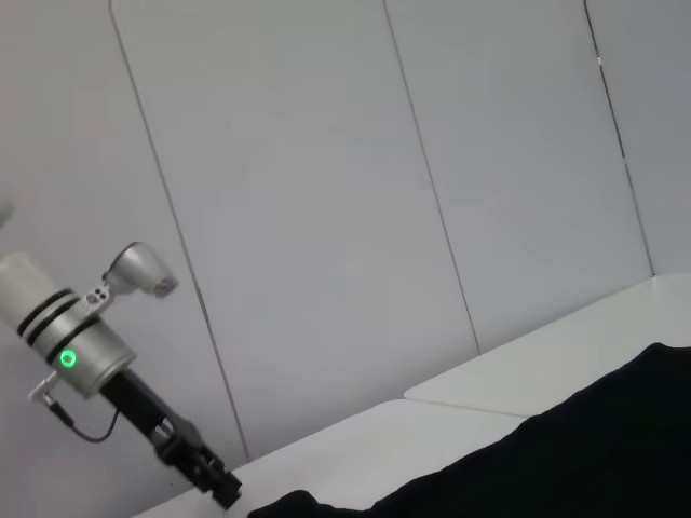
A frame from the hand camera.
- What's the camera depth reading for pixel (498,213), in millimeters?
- Approximately 1060 millimeters.
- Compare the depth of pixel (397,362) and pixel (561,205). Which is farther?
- Pixel (561,205).
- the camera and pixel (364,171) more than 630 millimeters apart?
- Yes.
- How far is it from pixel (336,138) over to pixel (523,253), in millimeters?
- Approximately 367 millimeters.
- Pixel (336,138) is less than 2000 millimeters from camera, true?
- Yes.
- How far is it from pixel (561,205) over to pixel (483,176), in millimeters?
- Approximately 160 millimeters.
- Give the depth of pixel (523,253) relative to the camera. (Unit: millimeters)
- Approximately 1074 millimeters.
